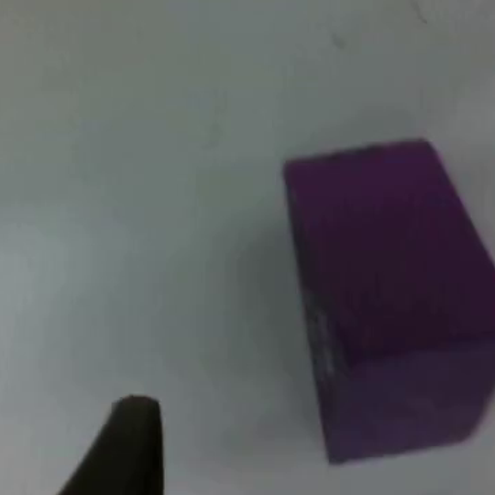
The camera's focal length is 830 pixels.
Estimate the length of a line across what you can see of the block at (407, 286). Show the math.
Physical size ≈ 5.9 cm
Edge pixels: (384, 143), (433, 446)
Size in pixels = √((433 - 384)² + (446 - 143)²) = 307 px
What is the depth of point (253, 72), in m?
0.156
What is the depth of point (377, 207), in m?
0.150
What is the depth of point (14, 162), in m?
0.153
